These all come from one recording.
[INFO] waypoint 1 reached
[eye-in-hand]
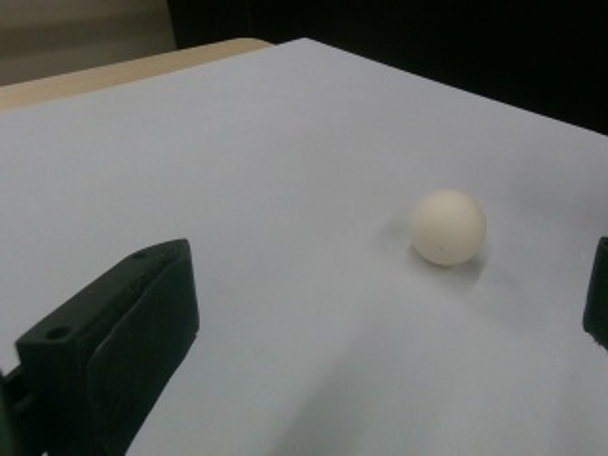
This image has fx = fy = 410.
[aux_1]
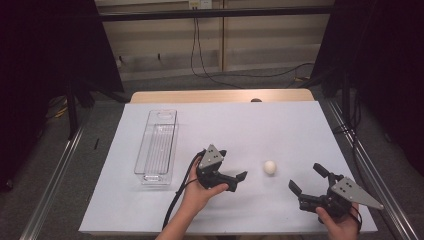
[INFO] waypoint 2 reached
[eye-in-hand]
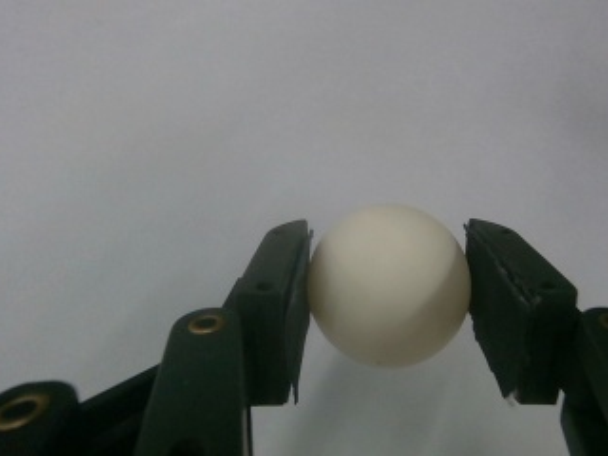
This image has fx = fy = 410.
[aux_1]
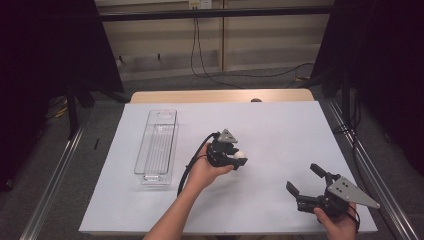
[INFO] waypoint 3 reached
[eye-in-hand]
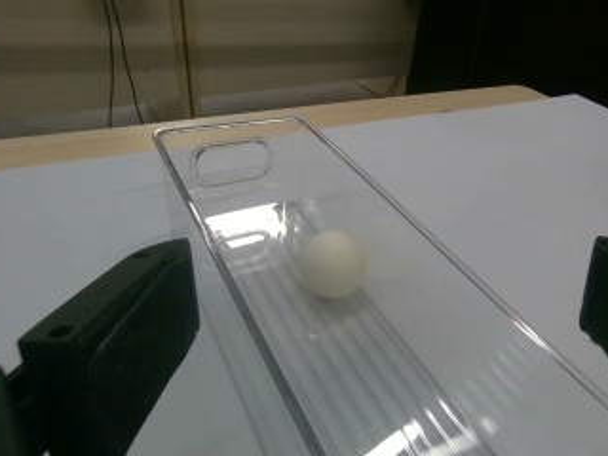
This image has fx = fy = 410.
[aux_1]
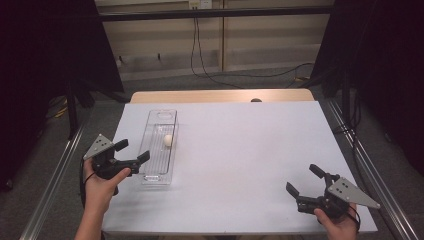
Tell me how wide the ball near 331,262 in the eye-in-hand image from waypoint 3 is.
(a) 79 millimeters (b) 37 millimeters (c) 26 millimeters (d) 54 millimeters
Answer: b
